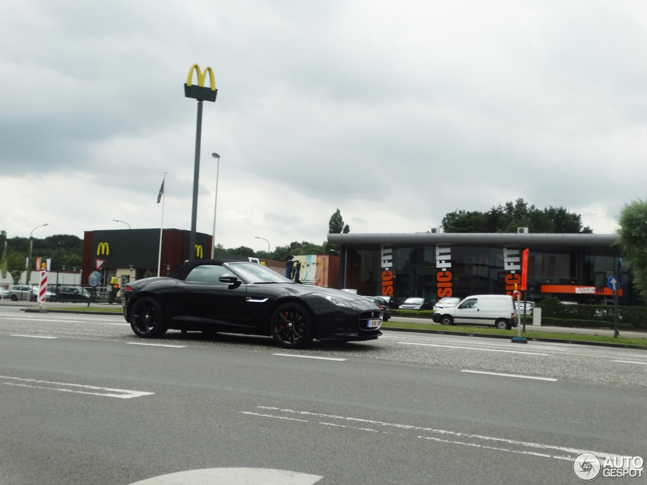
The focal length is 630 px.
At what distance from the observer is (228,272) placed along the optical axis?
11281mm

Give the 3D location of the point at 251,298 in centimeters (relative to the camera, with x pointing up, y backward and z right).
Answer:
(-95, -1061, -121)

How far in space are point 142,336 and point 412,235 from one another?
1822 inches

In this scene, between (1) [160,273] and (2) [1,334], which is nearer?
(2) [1,334]

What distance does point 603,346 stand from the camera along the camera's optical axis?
66.5ft

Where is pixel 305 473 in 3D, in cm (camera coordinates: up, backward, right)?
(-144, -392, -11)

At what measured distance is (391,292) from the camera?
5834 cm

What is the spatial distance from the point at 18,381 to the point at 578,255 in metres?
52.4

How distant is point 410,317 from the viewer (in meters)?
41.4

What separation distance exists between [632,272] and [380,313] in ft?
82.1

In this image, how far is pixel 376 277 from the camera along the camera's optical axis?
59.8 metres

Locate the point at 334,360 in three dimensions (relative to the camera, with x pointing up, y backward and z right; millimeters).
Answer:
(-1696, -8977, 155)

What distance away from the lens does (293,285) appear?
10797 millimetres

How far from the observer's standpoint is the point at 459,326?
2888 centimetres

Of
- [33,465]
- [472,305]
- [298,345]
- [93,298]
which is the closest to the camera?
[33,465]

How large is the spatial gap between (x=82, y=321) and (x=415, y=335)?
8.88 metres

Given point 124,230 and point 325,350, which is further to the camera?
point 124,230

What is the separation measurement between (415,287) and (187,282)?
47.3 m

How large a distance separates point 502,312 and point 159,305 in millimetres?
22534

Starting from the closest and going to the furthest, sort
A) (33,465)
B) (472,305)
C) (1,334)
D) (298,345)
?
(33,465) < (298,345) < (1,334) < (472,305)

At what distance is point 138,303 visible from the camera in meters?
11.9

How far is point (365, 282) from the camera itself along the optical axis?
199 feet

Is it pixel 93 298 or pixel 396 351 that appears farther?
pixel 93 298
